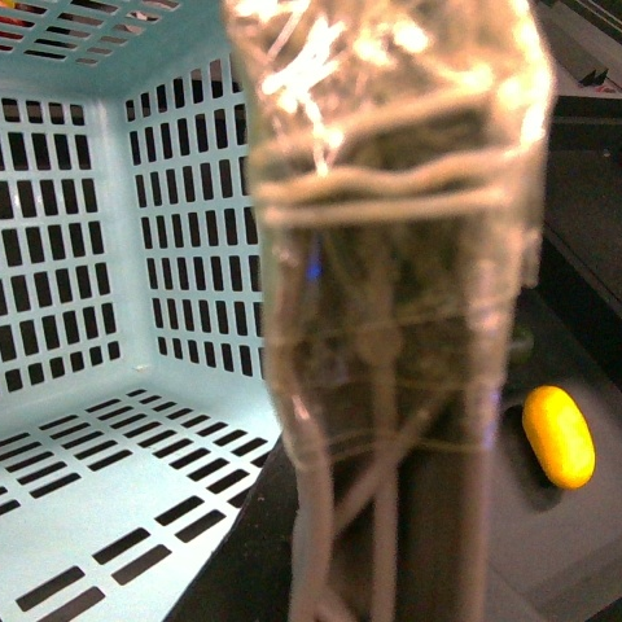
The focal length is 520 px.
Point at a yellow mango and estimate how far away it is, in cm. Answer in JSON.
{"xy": [557, 437], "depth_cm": 62.6}
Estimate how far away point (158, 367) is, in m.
0.371
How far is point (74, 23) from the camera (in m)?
0.255
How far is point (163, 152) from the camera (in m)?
0.326
